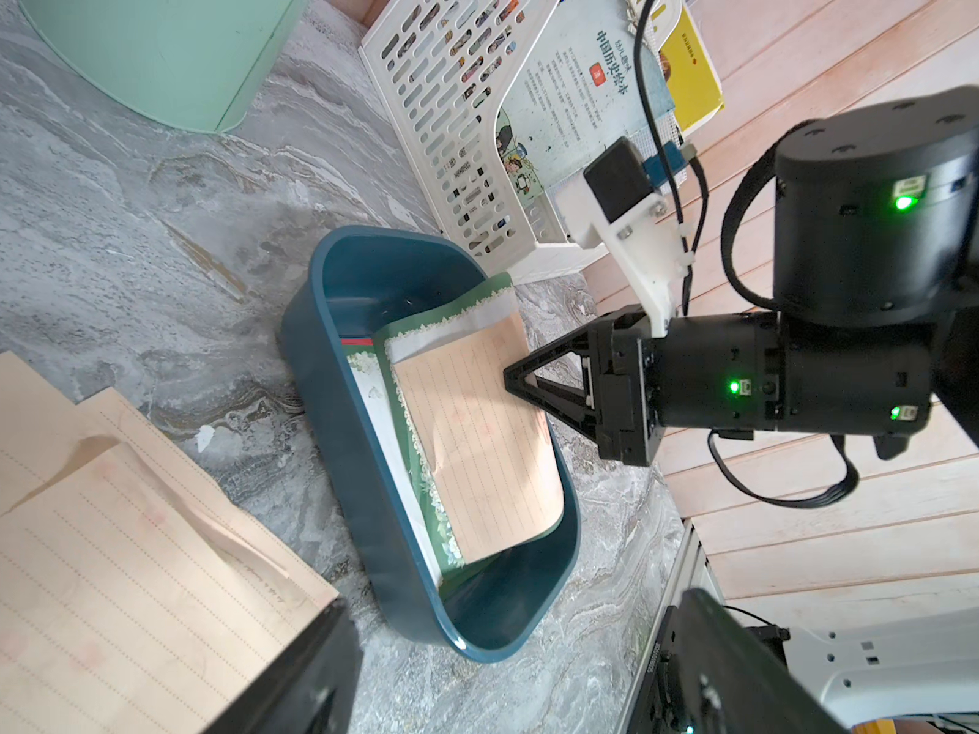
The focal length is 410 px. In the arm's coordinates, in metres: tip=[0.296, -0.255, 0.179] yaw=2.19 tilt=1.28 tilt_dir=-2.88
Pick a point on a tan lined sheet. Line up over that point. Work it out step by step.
Tan lined sheet: at (482, 434)
Spot straight below the gripper: (238, 654)
Error right in the picture ≈ 0.073 m
Error up in the picture ≈ 0.108 m
Picture right, in the arm's axes = (cos(yaw), sin(yaw)) = (cos(2.19), sin(2.19)) = (-0.580, 0.814)
Picture up, in the arm's axes = (-sin(yaw), cos(yaw)) = (-0.814, -0.580)
Move = error right · picture right + error up · picture up = 0.073 · (-0.580, 0.814) + 0.108 · (-0.814, -0.580) = (-0.130, -0.003) m
Goal = tip + move = (0.296, -0.255) + (-0.130, -0.003) = (0.166, -0.258) m
Length of the move = √((-0.130)² + (-0.003)²) = 0.130 m
Lined up already (within 0.02 m)? 0.130 ≥ 0.02, so no
